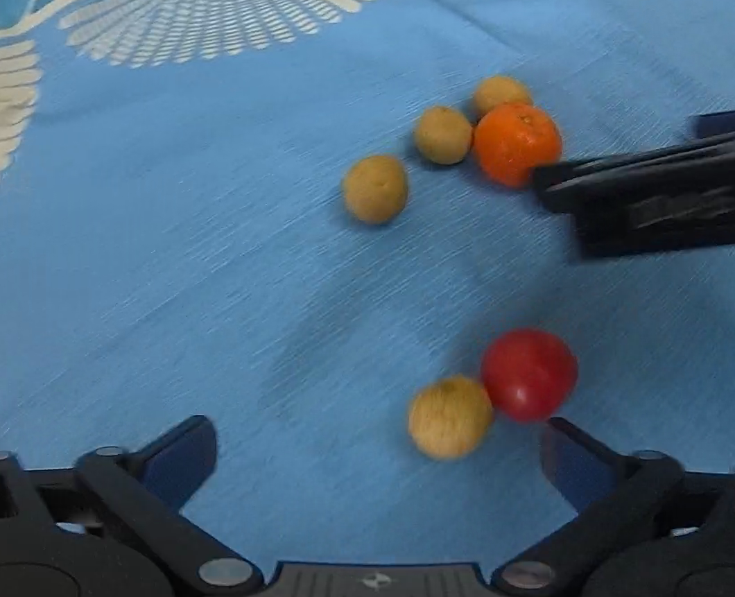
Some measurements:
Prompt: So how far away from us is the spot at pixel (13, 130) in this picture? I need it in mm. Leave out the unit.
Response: 242

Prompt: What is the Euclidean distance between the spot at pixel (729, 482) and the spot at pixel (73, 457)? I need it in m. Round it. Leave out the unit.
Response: 0.20

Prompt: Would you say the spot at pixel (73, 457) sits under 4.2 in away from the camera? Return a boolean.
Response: false

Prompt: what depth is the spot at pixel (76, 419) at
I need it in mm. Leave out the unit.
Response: 168

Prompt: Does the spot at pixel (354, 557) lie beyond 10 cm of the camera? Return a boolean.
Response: true

